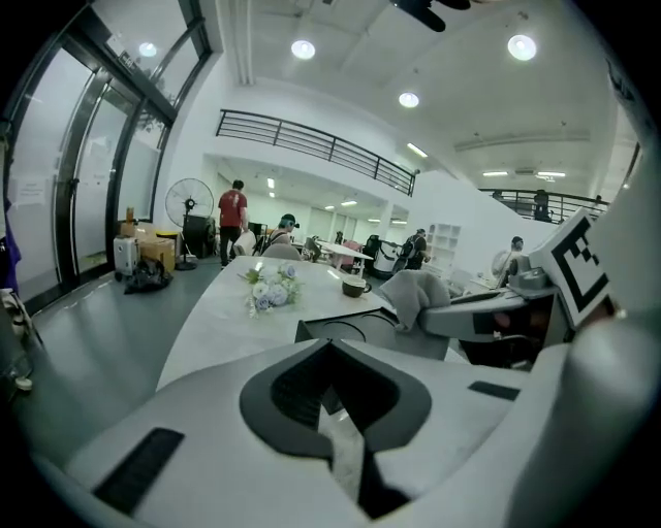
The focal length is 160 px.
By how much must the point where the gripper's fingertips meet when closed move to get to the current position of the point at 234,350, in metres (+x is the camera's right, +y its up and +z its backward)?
(-0.184, -0.110, -0.136)

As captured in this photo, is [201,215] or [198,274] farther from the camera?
[201,215]

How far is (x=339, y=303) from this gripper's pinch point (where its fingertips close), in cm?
44.7

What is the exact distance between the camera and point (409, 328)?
15.0 centimetres

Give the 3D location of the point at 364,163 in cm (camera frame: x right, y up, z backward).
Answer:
(97.7, 278.8, -386.4)

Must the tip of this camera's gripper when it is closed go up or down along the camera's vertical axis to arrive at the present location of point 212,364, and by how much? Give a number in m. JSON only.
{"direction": "down", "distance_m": 0.117}

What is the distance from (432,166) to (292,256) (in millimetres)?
6272

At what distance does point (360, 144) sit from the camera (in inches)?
144.74

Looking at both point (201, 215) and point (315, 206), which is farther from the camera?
point (315, 206)

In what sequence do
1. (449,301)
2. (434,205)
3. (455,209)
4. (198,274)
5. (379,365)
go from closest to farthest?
1. (379,365)
2. (449,301)
3. (198,274)
4. (455,209)
5. (434,205)

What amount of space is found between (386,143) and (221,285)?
17.897 feet

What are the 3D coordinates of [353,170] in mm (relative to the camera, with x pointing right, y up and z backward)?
(660, 2475, -3781)

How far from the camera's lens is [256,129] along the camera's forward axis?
285.8cm

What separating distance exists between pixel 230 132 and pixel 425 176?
5378 millimetres

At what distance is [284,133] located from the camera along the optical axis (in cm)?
308.5

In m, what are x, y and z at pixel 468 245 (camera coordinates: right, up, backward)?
(3.125, 0.392, -2.816)

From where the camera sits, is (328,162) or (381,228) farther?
(381,228)

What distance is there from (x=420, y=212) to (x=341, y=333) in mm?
4803

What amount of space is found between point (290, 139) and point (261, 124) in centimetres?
81.9

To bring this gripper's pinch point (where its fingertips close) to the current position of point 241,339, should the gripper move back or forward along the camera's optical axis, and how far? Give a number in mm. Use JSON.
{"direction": "forward", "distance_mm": 166}

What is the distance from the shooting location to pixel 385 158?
3.996 meters

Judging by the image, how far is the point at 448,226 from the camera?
3.241m

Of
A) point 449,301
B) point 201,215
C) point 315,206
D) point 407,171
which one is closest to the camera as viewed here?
point 449,301

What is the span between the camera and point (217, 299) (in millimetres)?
384

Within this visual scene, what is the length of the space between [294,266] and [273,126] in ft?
13.228

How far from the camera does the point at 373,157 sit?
3.889m

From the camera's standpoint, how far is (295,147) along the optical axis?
3.290 metres
